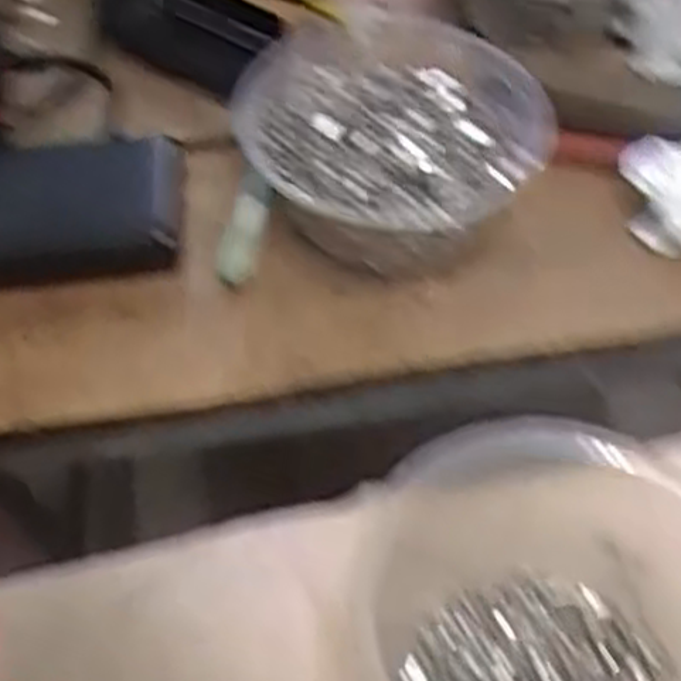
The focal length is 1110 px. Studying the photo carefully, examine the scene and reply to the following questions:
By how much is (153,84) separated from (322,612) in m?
0.332

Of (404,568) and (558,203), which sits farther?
(558,203)

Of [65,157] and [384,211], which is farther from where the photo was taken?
[65,157]

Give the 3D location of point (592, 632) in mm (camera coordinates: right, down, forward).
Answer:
(97, 112, 425)

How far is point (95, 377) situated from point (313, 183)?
124 mm

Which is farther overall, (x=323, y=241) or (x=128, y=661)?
(x=323, y=241)

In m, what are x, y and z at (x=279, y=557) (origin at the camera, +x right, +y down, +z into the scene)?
(-0.024, 0.088, 0.459)

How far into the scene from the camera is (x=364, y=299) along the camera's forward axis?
1.683 feet

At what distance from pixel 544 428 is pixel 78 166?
0.264 metres

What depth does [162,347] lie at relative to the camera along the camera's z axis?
49.0 centimetres

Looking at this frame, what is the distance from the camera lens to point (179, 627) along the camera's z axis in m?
0.438

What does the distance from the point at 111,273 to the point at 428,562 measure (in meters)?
0.202

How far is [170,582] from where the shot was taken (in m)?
0.456

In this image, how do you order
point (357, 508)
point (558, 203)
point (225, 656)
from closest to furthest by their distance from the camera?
point (225, 656) < point (357, 508) < point (558, 203)

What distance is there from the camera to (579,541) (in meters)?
0.462

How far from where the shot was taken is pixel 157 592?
17.79 inches

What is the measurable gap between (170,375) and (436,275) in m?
0.127

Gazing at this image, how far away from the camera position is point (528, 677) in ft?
1.352

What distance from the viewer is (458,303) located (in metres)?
0.504

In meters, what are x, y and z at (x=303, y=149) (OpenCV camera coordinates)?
(-0.017, -0.087, 0.504)

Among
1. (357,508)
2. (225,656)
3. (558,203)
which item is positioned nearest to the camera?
(225,656)

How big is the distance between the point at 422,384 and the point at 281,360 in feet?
0.224

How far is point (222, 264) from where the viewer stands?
51.9 centimetres
